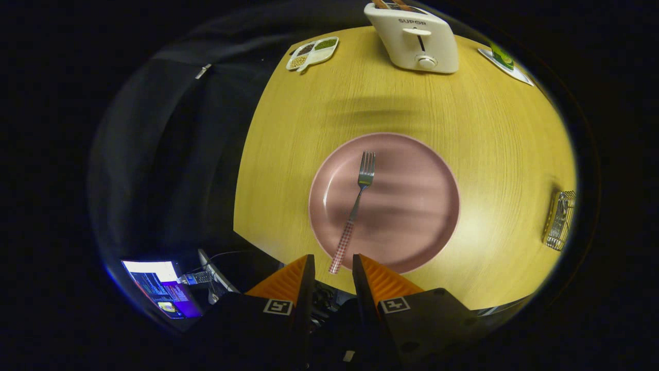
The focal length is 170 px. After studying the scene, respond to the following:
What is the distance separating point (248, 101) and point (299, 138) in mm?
636

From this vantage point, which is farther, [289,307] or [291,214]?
[291,214]

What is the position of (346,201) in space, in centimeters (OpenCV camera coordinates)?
(2.0, 1.6, 24.9)

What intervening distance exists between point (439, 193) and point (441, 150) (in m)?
0.068

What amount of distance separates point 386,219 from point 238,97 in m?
0.878

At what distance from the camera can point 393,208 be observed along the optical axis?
0.699 ft

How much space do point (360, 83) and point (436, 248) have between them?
33.4cm

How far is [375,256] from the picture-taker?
0.217 meters

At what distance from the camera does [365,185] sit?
0.772 feet

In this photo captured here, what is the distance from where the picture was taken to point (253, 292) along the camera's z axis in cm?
7.8

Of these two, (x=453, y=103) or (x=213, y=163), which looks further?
(x=213, y=163)

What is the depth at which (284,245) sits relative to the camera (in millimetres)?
322

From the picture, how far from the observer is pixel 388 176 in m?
0.218

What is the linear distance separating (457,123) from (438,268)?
0.767ft

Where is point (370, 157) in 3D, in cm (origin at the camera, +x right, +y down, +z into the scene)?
(5.3, -5.7, 23.1)

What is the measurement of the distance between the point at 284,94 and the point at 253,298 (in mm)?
463

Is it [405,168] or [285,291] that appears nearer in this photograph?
[285,291]

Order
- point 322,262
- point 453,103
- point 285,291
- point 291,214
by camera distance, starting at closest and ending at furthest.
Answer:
point 285,291 → point 453,103 → point 322,262 → point 291,214

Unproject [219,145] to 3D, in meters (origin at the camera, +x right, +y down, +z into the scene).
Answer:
(-0.531, -0.250, 0.630)

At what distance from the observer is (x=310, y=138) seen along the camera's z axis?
0.991 feet

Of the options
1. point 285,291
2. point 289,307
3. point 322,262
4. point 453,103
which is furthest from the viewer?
point 322,262

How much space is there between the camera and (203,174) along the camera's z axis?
60.7 cm

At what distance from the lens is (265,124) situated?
37.4cm
